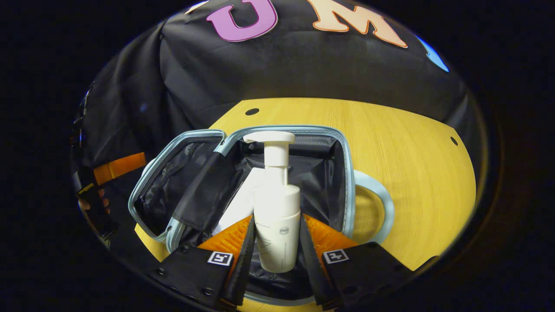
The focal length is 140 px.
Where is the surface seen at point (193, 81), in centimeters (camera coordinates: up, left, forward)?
(44.3, 42.2, 48.8)

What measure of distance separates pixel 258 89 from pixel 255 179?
1.495 ft

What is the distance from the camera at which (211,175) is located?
0.224 metres

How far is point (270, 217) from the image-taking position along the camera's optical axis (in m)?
0.103

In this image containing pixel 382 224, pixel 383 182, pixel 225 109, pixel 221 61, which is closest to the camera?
pixel 382 224

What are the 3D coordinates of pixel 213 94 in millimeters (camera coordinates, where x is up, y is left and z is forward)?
(363, 315, 558)

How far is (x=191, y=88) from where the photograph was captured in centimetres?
52.0

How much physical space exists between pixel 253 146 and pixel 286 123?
0.168 metres

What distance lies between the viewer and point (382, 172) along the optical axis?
235 millimetres

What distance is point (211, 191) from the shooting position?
22.0cm

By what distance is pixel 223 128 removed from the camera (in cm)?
46.4

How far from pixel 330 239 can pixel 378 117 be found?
0.469 m

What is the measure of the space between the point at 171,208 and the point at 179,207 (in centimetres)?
10.2

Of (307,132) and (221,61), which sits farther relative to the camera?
(221,61)

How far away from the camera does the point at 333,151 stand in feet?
0.801

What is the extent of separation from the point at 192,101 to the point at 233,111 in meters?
0.317

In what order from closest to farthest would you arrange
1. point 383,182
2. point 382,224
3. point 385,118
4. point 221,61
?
point 382,224, point 383,182, point 385,118, point 221,61

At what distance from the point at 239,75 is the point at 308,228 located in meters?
0.610

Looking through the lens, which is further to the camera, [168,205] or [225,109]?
[225,109]

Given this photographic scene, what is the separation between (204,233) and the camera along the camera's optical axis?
178mm

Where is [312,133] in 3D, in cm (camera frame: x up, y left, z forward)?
(5.6, -6.5, 25.0)

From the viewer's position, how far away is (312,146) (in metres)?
0.256

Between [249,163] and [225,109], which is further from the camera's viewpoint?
[225,109]
